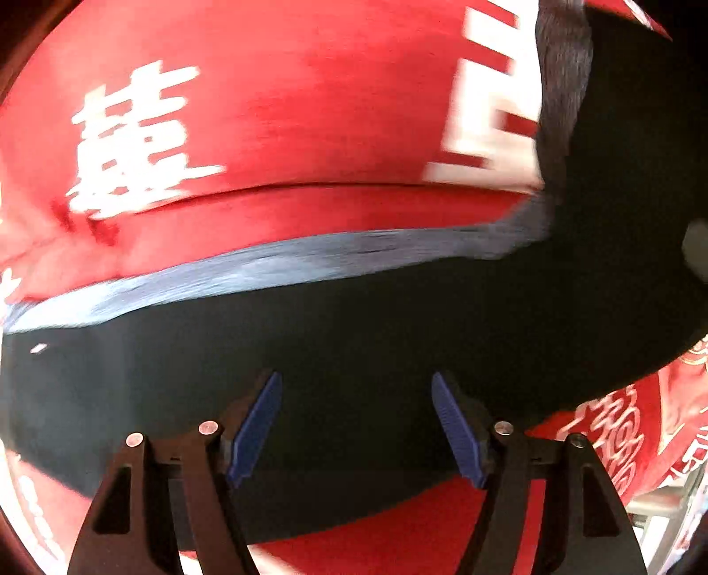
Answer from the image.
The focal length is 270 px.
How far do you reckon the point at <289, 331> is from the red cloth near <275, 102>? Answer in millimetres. 146 millimetres.
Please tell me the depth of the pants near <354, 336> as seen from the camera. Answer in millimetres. 157 millimetres.
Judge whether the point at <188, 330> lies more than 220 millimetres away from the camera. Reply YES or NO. NO.
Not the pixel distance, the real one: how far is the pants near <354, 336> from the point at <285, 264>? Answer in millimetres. 64 millimetres.
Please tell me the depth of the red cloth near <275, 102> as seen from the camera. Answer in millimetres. 134 millimetres.
